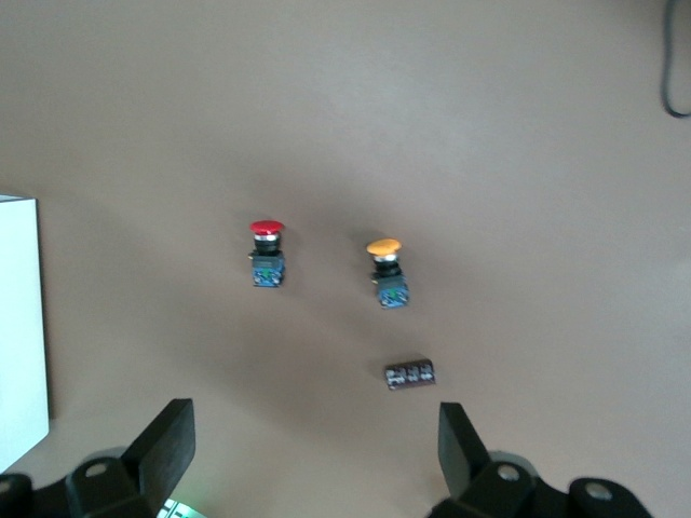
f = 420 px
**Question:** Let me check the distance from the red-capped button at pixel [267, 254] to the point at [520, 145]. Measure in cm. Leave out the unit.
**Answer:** 32

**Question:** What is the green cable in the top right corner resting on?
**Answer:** The cable is dark, not green; it's on the plain pale surface.

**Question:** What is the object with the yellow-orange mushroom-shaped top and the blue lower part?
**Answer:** It is a push-button switch with a yellow-orange mushroom-shaped cap.

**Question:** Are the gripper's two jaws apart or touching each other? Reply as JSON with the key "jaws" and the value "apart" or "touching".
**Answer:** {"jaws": "apart"}

